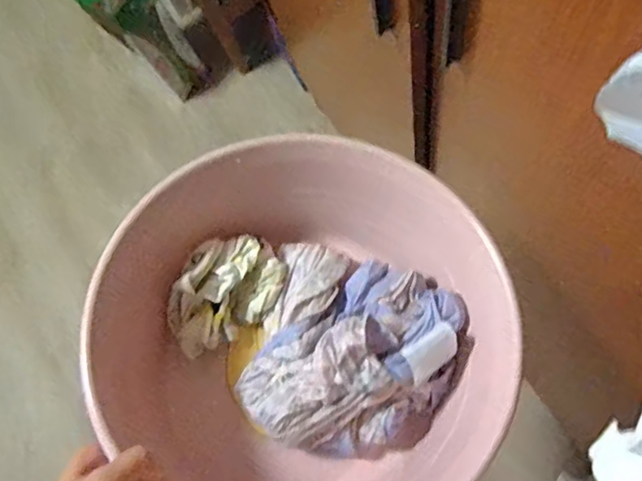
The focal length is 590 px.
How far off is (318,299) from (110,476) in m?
0.242

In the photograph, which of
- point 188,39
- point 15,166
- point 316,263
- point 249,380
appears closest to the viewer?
point 249,380

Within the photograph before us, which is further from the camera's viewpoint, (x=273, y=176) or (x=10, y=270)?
(x=10, y=270)

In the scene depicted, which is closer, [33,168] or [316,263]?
[316,263]

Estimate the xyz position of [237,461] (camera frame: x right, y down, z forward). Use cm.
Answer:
(-7.9, 21.0, 55.5)

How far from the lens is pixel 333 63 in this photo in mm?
1603

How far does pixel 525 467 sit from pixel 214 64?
1268 millimetres

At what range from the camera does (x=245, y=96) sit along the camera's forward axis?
169.7cm

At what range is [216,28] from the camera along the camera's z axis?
148.8 cm

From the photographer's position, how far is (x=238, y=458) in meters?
0.556

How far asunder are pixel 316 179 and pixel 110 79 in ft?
4.864

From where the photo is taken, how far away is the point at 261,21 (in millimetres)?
1489

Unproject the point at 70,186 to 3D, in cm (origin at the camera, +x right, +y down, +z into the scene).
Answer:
(-84.5, -18.2, 197.3)

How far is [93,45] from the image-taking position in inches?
69.97

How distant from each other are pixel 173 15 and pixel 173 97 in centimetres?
30.4

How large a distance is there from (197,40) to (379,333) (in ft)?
4.119

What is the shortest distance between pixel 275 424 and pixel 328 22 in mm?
1257

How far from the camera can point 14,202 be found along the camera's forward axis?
1.949 meters

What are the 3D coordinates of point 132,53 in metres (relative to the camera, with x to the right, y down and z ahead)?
(-0.499, -0.496, 1.551)

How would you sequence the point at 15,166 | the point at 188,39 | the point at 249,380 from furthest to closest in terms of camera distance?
the point at 15,166, the point at 188,39, the point at 249,380

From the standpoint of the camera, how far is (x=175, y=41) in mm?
1534

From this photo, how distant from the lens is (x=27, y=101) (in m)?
1.811
